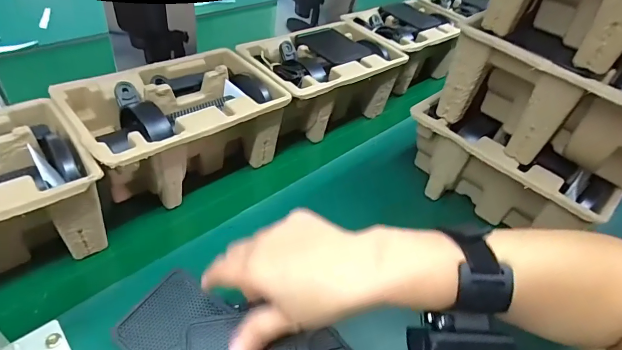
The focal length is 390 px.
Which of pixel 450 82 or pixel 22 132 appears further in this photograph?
pixel 450 82

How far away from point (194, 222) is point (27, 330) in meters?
0.19

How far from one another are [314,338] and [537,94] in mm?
311

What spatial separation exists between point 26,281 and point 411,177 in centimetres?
47.0

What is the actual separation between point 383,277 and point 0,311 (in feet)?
1.08

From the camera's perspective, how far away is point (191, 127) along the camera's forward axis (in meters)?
0.40

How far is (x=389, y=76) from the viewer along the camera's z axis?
61.2cm

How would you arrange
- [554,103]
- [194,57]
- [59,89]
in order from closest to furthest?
[554,103] → [59,89] → [194,57]

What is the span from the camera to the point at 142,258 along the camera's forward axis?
1.418 ft

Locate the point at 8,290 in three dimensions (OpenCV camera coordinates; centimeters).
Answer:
(-27.5, 10.4, 35.2)

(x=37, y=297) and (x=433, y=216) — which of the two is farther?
(x=433, y=216)

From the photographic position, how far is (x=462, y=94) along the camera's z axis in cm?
42.7

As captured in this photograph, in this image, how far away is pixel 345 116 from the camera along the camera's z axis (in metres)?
0.66

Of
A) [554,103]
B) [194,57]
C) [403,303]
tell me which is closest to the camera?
[403,303]

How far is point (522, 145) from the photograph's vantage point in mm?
405

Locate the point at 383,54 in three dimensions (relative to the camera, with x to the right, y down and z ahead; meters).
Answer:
(0.116, -0.191, 0.618)

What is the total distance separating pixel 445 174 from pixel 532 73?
0.513ft

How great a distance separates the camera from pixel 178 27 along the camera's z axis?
21.25 inches

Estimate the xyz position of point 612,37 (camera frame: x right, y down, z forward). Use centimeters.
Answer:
(24.6, -11.2, 31.6)

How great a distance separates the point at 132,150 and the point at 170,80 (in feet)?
0.48

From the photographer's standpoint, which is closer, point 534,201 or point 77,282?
point 77,282

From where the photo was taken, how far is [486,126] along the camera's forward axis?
1.563 feet

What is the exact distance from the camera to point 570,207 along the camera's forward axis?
0.38 m
